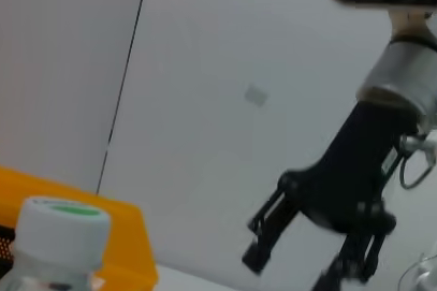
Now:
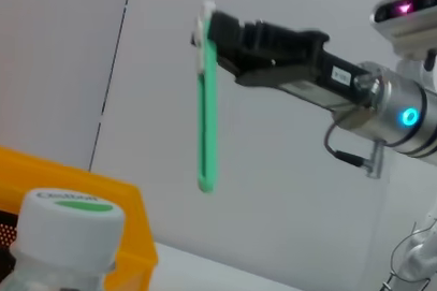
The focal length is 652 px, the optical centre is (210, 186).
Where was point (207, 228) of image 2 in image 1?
[210, 250]
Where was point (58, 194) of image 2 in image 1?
[53, 201]
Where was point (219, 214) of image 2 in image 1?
[221, 237]
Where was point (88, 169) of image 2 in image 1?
[95, 193]
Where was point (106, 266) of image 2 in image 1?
[93, 265]
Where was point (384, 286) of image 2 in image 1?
out of view
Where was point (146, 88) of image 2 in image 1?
[152, 115]
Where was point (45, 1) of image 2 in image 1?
[55, 32]
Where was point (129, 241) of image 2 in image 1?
[130, 259]
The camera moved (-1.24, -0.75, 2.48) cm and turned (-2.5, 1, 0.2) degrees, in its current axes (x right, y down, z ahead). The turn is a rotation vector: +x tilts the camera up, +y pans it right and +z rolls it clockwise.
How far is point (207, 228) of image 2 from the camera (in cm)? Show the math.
Match in image 1: (210, 250)
Lens distortion: small
Without the rotation = (210, 250) rotated by (2.5, -1, -0.2) degrees = (199, 221)
Parallax in x = 199 − 207 = -8 px, too small to triangulate
Depth ≈ 89.3 cm
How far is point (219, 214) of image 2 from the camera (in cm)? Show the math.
Match in image 1: (221, 237)
Lens distortion: small
Without the rotation = (221, 237) rotated by (2.5, -1, -0.2) degrees = (210, 208)
Parallax in x = 210 − 219 = -9 px, too small to triangulate
Depth ≈ 88.7 cm
